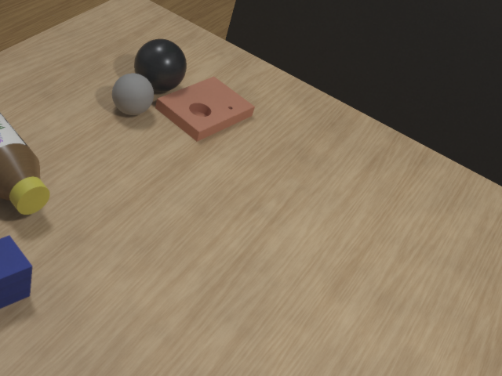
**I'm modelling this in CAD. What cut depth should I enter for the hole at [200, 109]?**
About 1.2 cm.

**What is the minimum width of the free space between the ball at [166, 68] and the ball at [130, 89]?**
About 0.8 cm.

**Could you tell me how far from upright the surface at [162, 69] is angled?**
About 25 degrees.

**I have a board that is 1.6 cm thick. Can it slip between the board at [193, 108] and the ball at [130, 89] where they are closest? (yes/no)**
No.

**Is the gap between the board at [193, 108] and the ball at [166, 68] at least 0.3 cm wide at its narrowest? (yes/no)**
Yes.

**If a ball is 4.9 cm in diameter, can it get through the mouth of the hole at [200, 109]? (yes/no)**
No.

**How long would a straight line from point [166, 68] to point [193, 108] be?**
About 5.2 cm.

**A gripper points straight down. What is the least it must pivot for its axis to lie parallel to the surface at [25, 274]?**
About 0 degrees.

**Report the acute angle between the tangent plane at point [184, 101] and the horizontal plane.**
About 0 degrees.

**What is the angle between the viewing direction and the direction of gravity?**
About 50 degrees.

